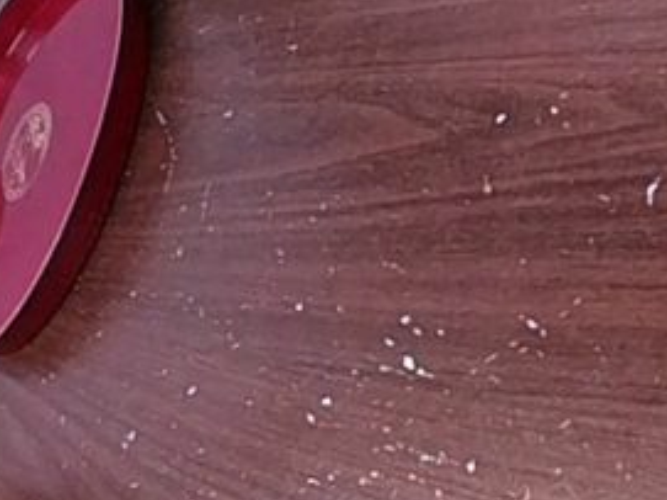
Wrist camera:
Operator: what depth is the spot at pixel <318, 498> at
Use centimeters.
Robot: The depth is 30.1 centimeters.
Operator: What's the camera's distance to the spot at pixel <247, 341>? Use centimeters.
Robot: Estimated at 34.8 centimeters.
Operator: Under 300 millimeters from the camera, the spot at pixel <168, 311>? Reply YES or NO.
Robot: NO.
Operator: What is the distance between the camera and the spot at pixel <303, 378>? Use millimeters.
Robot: The depth is 321 millimeters.
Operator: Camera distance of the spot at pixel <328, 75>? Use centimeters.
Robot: That's 35.8 centimeters.
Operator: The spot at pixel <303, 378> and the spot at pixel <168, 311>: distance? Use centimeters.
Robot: Roughly 10.0 centimeters.
